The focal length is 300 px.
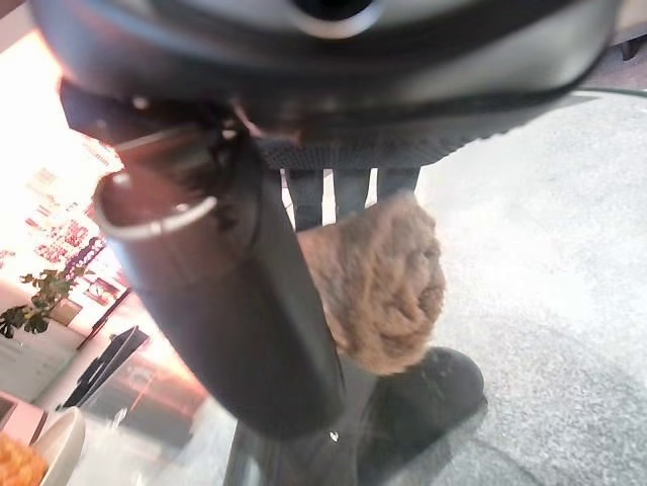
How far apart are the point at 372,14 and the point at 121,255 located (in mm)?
54

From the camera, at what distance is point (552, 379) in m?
0.387

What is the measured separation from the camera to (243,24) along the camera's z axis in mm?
37

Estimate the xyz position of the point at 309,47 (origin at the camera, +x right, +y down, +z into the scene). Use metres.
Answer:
(-0.002, -0.025, 0.038)

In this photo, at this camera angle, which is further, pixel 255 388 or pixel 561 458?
pixel 561 458

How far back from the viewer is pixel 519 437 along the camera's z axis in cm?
36.3

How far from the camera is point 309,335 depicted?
68 mm

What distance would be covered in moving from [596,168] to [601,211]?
11.9 cm

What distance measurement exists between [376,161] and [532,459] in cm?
43.9

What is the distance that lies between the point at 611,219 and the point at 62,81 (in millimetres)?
687

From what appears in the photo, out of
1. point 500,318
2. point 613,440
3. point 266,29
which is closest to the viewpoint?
point 266,29

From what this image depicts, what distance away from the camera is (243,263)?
0.052m

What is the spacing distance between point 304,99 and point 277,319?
40 mm

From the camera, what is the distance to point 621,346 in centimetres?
37.7

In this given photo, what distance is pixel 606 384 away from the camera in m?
0.355

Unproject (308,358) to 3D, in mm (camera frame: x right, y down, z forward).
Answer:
(-3, 24, 70)

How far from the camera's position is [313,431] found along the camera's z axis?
85mm

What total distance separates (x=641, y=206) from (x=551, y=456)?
0.423 meters

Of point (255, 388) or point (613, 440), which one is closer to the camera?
point (255, 388)

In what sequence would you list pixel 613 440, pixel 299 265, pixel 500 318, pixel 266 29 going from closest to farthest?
pixel 266 29
pixel 299 265
pixel 613 440
pixel 500 318

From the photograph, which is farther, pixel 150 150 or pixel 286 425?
pixel 286 425

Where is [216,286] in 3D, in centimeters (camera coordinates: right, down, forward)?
(-1.8, 0.6, 5.3)

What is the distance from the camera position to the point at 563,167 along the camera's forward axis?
2.080 ft
